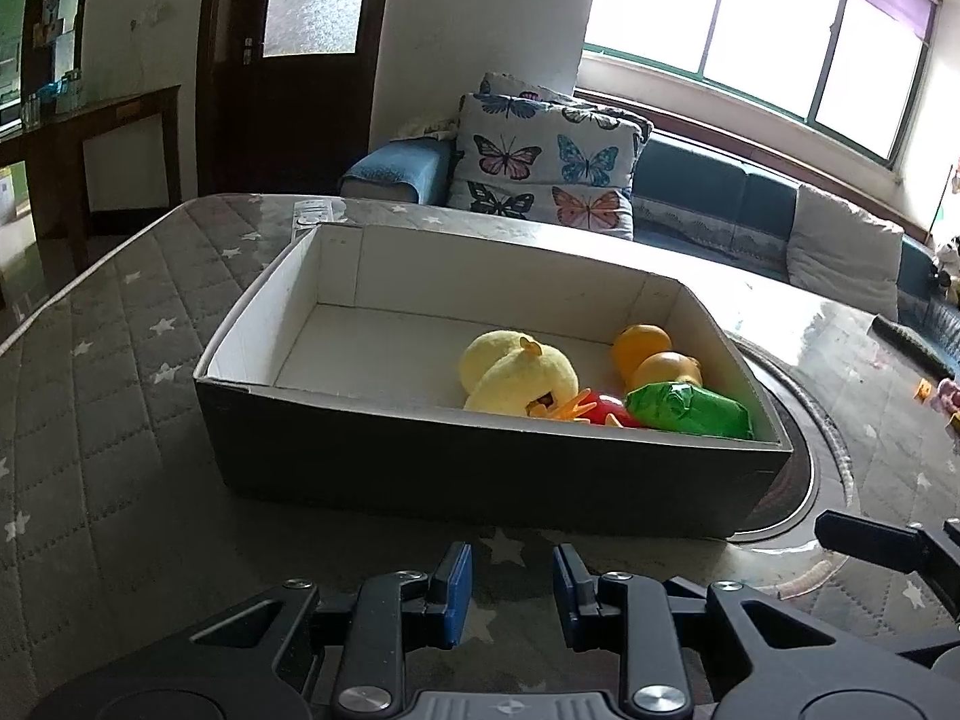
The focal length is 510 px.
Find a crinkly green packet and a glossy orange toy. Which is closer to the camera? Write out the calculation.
Crinkly green packet: at (690, 411), depth ≈ 23.8 cm
Glossy orange toy: at (659, 363), depth ≈ 29.2 cm
Comparison: 23.8 < 29.2
Closer to the camera: crinkly green packet
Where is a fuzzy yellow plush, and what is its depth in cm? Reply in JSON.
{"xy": [520, 373], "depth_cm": 25.3}
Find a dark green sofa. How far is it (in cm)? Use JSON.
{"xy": [713, 193], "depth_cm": 168.8}
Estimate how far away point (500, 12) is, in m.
1.394
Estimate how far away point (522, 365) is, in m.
0.254
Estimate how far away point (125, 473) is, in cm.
21.9
